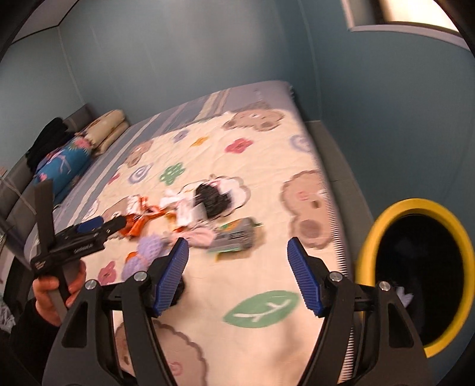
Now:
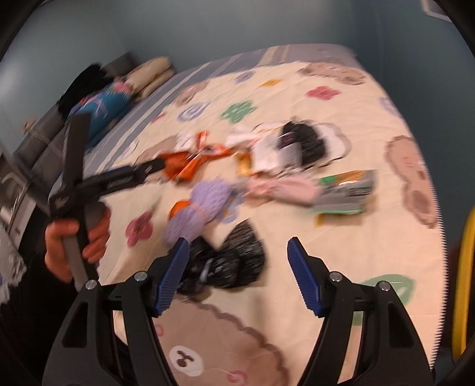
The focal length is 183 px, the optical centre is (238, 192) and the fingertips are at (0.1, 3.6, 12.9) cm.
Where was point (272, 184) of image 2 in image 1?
[187, 236]
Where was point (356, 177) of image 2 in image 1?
[235, 224]
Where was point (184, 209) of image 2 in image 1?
[133, 258]
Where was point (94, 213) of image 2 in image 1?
[70, 269]
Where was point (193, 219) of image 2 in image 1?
[138, 265]
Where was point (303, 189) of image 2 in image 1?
[206, 237]
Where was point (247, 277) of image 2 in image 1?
[173, 298]
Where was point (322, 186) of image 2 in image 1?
[216, 233]
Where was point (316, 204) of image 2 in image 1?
[211, 247]
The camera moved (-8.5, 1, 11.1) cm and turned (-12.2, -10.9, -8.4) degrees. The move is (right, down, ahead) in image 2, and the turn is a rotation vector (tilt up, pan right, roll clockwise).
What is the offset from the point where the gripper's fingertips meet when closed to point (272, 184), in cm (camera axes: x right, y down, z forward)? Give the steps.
Same point in image 1: (187, 236)
Lens distortion: too large to triangulate
Estimated depth ≈ 24.9 cm
Right of the camera = (x − centre x) × depth / focal length = (272 − 238) × 24.9 / 183 = 4.6 cm
Down from the camera = (y − centre y) × depth / focal length = (184 − 192) × 24.9 / 183 = -1.1 cm
From the fingertips = (right, down, depth) − fingertips = (4.6, -1.1, 24.9) − (0.1, 3.6, 12.9) = (4.5, -4.7, 12.0) cm
Between the fingers? no
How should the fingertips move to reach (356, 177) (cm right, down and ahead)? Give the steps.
Same point in image 1: (235, 224)
Lens distortion: too large to triangulate
Estimated depth ≈ 17.0 cm
Right of the camera ≈ 13.0 cm
Down from the camera ≈ -1.6 cm
From the fingertips = (right, down, depth) − fingertips = (13.0, -1.6, 17.0) − (0.1, 3.6, 12.9) = (12.9, -5.2, 4.1) cm
Between the fingers? no
